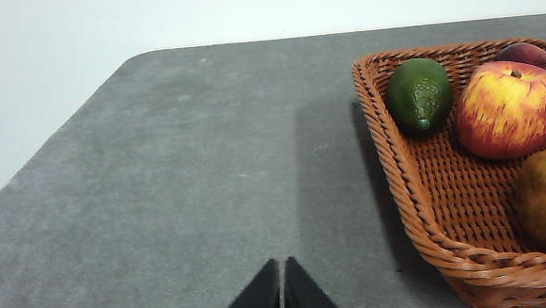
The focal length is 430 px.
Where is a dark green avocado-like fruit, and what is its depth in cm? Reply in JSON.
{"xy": [420, 93], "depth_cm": 35.0}
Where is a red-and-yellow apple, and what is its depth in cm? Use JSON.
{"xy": [507, 108], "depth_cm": 29.9}
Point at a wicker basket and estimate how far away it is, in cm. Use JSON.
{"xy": [426, 214], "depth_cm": 21.7}
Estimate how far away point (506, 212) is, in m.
0.288
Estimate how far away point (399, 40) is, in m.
0.636
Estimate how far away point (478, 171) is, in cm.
32.8
